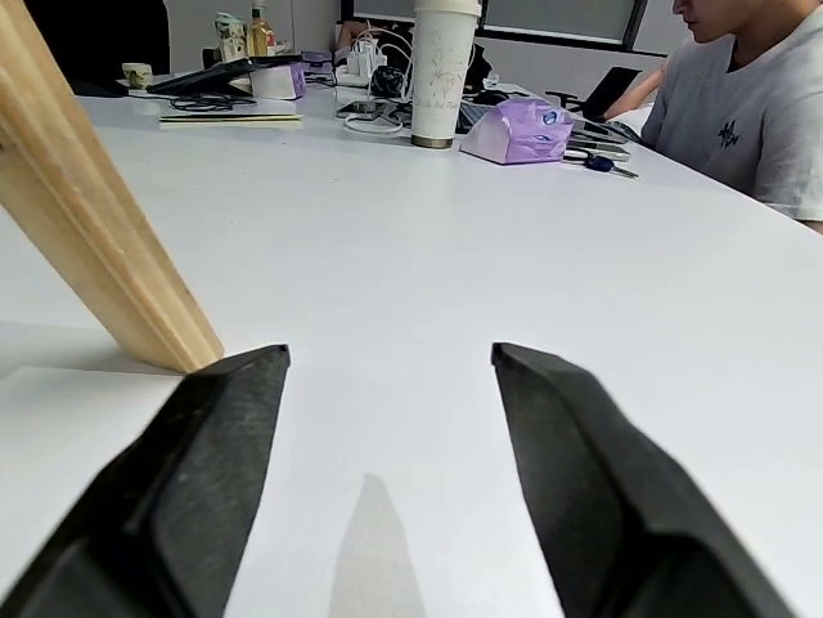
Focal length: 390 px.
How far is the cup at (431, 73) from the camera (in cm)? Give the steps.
Actual span ≈ 6.9 cm
Edges: (413, 72), (466, 75)
Apparent span = √((466 - 413)² + (75 - 72)²) = 53 px
Depth = focal length × actual span / apparent span = 390 × 6.9 / 53 = 50.8 cm
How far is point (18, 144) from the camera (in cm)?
10.1
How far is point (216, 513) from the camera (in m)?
0.066
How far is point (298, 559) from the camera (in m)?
0.119
